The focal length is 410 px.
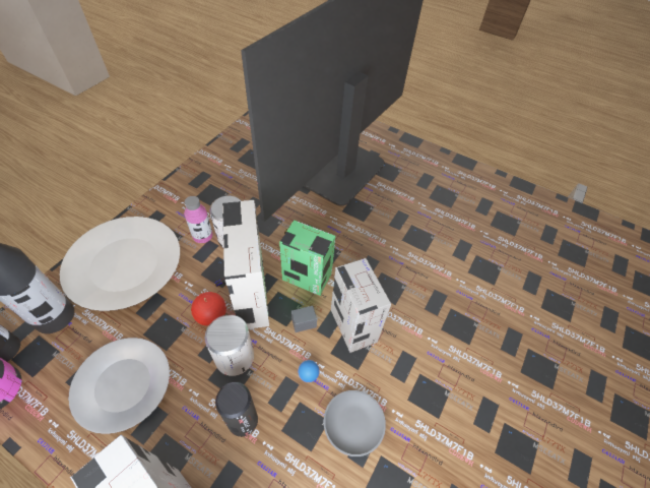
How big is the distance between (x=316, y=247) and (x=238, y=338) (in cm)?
21.9

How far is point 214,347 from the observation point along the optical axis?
2.233 feet

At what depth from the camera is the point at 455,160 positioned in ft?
3.794

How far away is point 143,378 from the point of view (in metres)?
0.749

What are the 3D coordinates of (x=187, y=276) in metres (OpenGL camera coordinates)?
(-0.301, -0.070, -0.888)

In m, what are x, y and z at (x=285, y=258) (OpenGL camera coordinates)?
(-0.079, -0.030, -0.818)

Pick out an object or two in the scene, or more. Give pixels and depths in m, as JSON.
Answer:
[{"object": "box", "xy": [244, 263], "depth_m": 0.673}, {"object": "ball", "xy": [309, 371], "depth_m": 0.736}, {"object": "plate", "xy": [119, 263], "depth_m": 0.895}]

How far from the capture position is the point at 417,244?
0.969 m

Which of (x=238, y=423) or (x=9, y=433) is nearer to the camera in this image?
(x=238, y=423)

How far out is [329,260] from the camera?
829 millimetres

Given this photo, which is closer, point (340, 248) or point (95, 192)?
point (340, 248)

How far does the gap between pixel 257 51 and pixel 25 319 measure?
25.05 inches

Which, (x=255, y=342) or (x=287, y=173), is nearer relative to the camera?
(x=255, y=342)

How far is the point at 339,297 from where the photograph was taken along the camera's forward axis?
0.758 metres

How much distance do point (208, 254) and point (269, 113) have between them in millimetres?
374

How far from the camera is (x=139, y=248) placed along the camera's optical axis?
0.921 meters

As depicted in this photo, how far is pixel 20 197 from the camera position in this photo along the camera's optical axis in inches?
71.85

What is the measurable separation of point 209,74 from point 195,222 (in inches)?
75.64
